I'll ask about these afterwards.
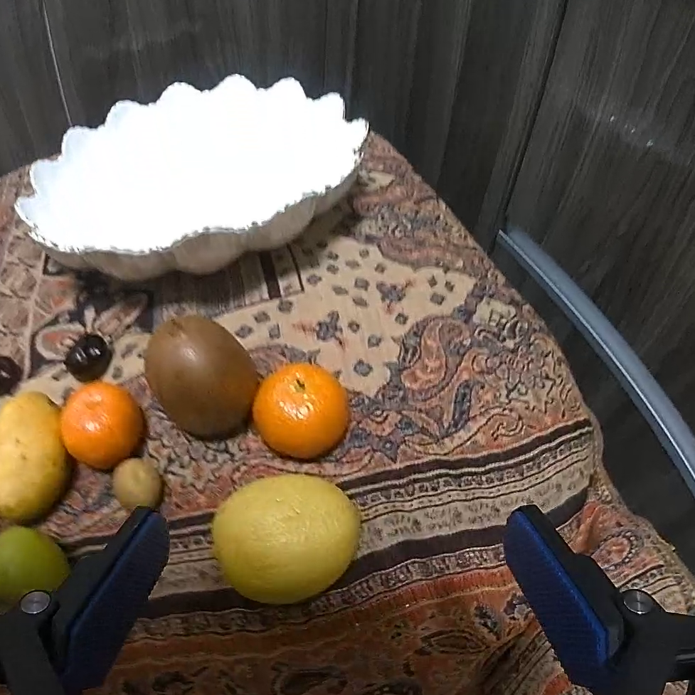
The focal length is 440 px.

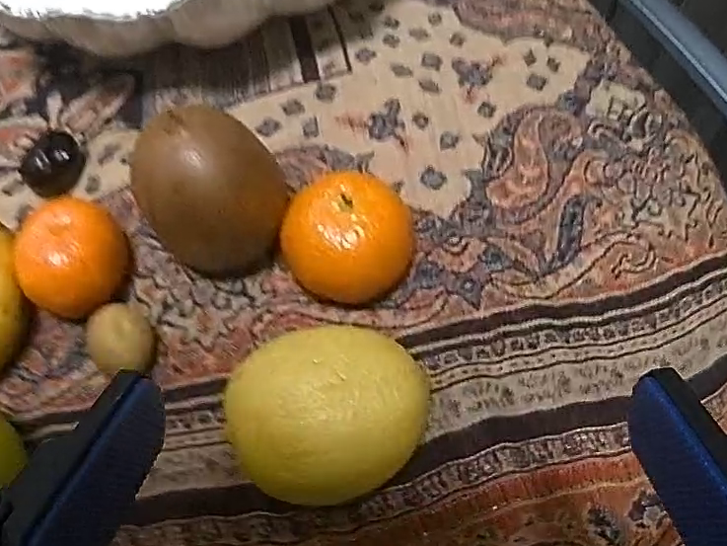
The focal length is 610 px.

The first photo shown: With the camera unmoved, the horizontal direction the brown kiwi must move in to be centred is right.
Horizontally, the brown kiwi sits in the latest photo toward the left.
